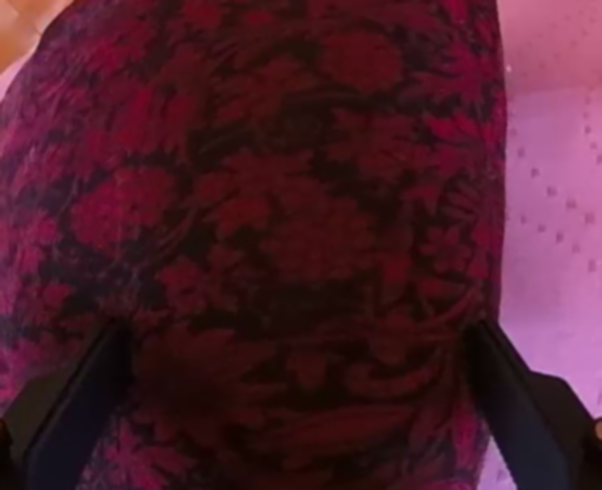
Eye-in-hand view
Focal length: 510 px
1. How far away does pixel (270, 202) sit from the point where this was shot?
about 0.103 m
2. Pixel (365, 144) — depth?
about 0.106 m
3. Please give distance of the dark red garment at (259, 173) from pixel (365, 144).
about 0.023 m
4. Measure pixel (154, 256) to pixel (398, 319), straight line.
about 0.053 m
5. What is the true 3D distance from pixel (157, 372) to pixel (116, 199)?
about 0.042 m
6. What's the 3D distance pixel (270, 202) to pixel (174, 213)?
about 0.022 m
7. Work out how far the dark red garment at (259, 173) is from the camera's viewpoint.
about 0.105 m
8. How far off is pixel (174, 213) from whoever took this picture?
about 0.108 m
